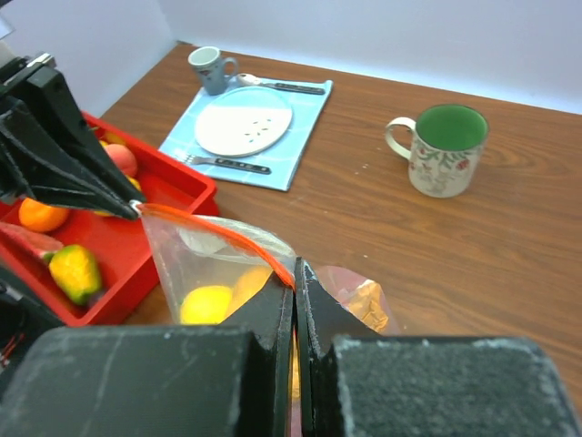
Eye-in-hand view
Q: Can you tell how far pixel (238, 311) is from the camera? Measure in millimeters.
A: 90 mm
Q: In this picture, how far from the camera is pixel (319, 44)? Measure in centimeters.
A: 79.5 cm
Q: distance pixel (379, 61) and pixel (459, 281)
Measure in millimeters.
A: 498 mm
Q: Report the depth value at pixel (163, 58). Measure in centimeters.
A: 97.3 cm
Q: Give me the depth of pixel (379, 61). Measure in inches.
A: 29.8 in
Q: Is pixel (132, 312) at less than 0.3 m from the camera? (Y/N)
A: N
